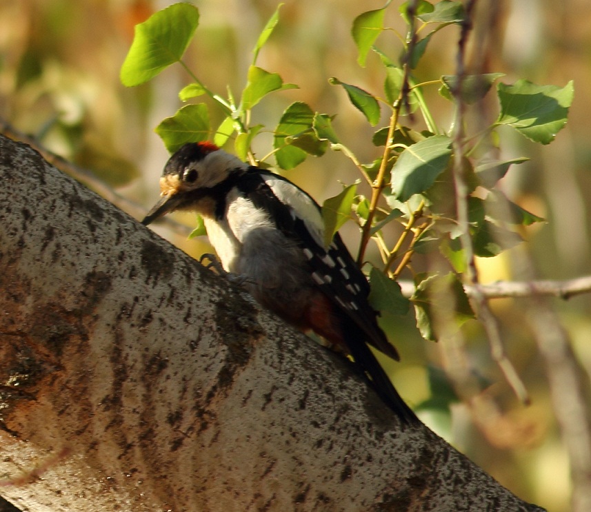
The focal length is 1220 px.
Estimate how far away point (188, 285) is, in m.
0.581
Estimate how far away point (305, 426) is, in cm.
58.4
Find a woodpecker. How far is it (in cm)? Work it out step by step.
Location: (281, 253)
Endpoints: (179, 150), (415, 421)
Size in the image = sqrt((415 - 179)**2 + (421 - 150)**2) = 359 px
Actual size ~ 24.0 cm
Depth = focal length * actual size / size in the image = 1220 * 24.0 / 359 = 81.6 cm
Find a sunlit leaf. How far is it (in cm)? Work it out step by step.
Location: (159, 43)
Endpoints: (123, 83), (193, 5)
Size in the image = sqrt((193 - 123)**2 + (83 - 5)**2) = 105 px
Actual size ~ 5.9 cm
Depth = focal length * actual size / size in the image = 1220 * 5.9 / 105 = 68.6 cm
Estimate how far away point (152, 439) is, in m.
0.566
